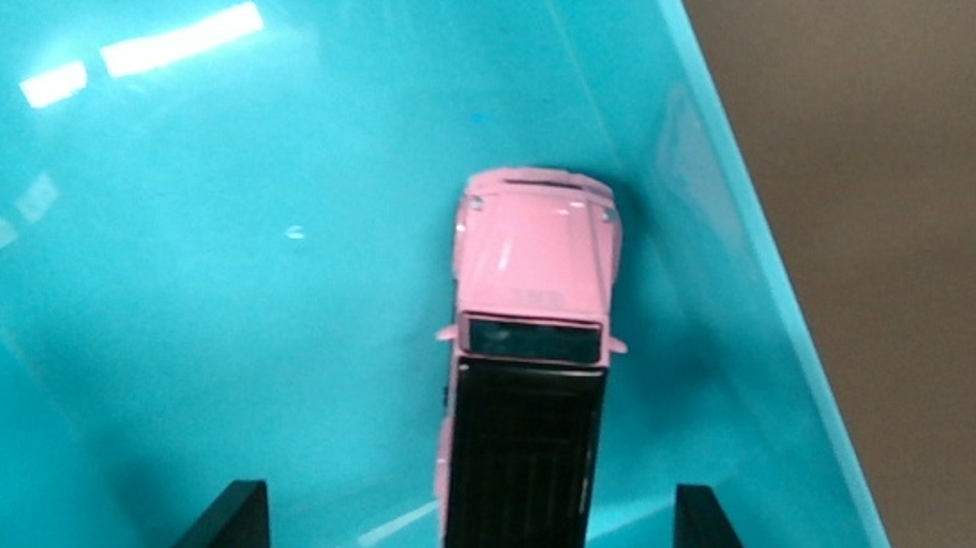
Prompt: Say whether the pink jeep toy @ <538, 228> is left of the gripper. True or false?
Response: False

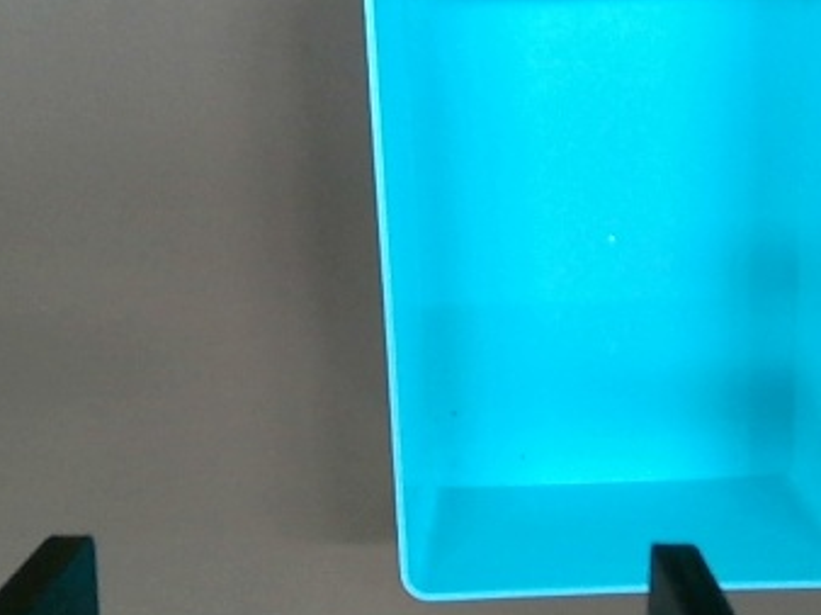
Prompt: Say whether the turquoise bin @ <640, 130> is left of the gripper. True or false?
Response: False

